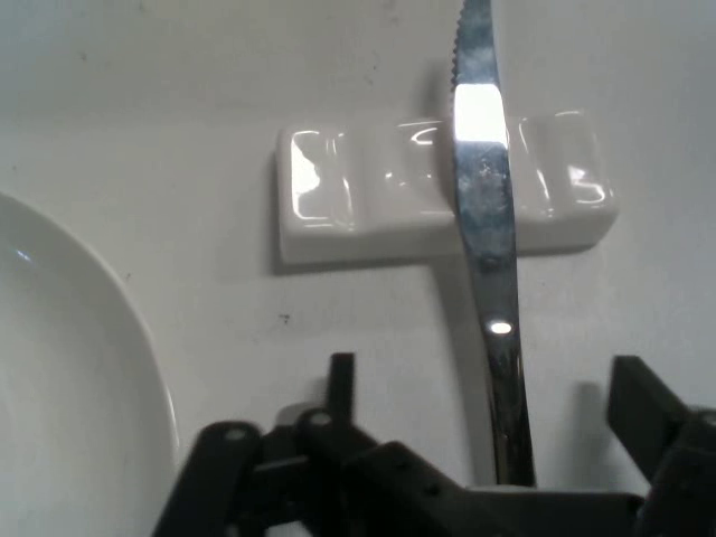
Now find how far the surface at (446,316) is from the knife located at (493,256). In cm, please. That's roughly 2.5 centimetres.
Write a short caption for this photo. A shiny metal knife lies across a white glossy rest beside a white plate, with black gripper fingers in the foreground.
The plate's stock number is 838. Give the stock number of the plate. 838
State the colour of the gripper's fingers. The gripper's fingers are black.
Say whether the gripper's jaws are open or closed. Open
What distance is the knife located at (493,256) from the camera at, in cm? Somewhere near 20.6 centimetres.
Depth of the surface at (227,406) from the viewer, in cm? 20.5 centimetres from the camera.
